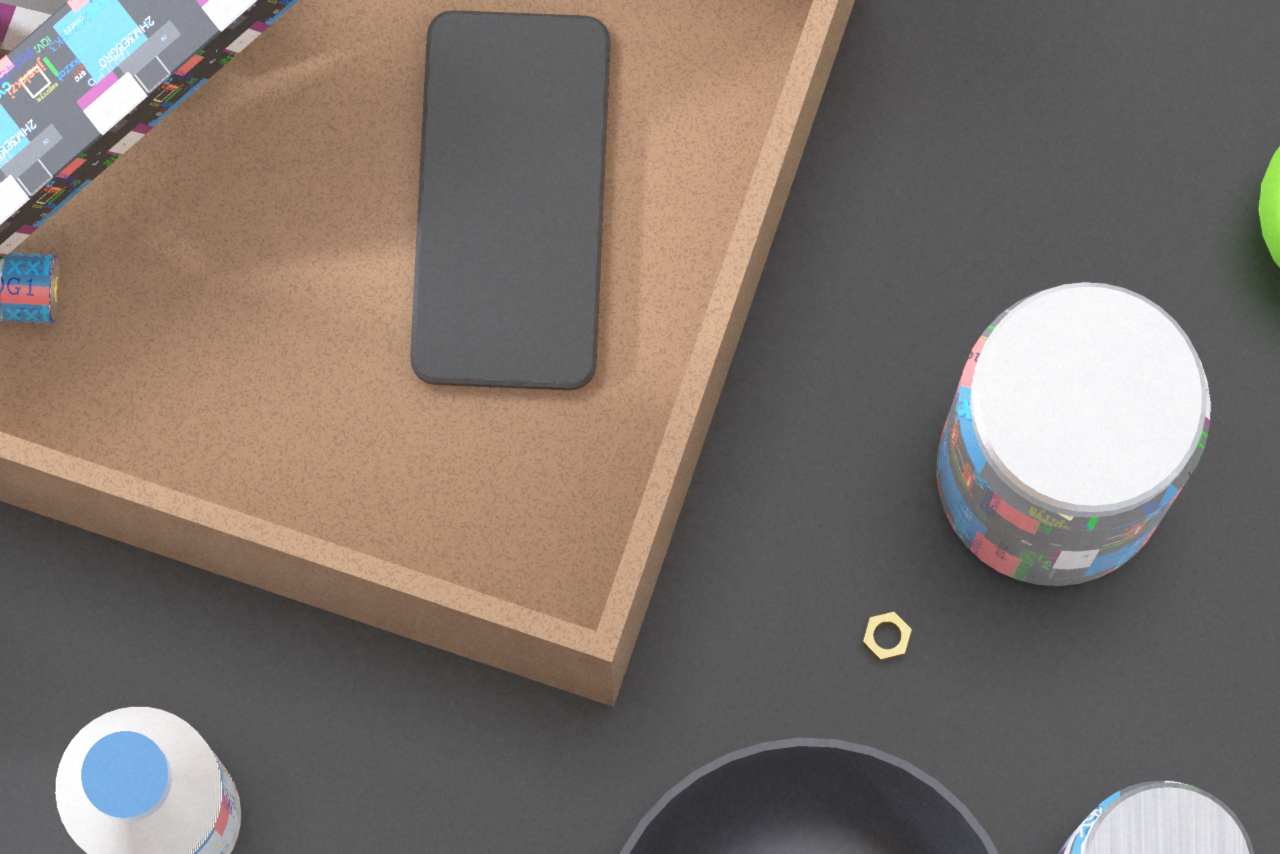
> Let me know the depth of the battery at (29, 287).
A: 3.73 m
B: 1.71 m
B: 1.71 m
> Find the depth of the bottle at (146, 788).
A: 1.57 m
B: 1.11 m
A: 1.57 m
> What's the 3D distance the nut at (893, 622) to the phone at (510, 200)?
A: 0.03 m
B: 0.11 m
C: 0.22 m
D: 0.06 m
C: 0.22 m
